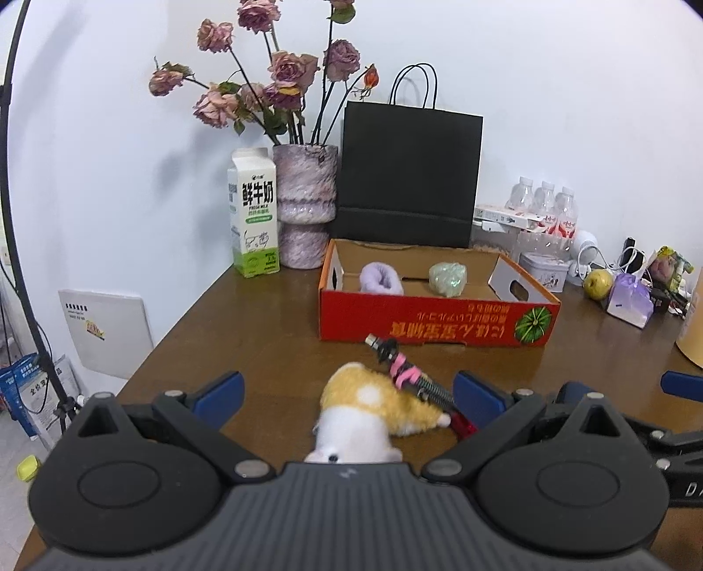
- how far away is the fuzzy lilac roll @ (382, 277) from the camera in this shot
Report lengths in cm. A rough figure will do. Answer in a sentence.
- The fuzzy lilac roll @ (382, 277) is at a depth of 46 centimeters.
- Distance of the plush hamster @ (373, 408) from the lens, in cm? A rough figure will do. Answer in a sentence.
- Looking through the camera, the plush hamster @ (373, 408) is about 24 centimeters away.
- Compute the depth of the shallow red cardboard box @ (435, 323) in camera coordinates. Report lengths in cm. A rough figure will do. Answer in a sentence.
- Relative to the camera, the shallow red cardboard box @ (435, 323) sits at a depth of 39 centimeters.
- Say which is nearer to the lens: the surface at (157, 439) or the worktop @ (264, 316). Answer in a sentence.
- In the depth comparison of the surface at (157, 439) and the worktop @ (264, 316), the closer one is the surface at (157, 439).
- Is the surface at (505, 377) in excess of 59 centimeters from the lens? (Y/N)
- N
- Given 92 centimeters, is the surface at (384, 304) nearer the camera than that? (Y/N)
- Y
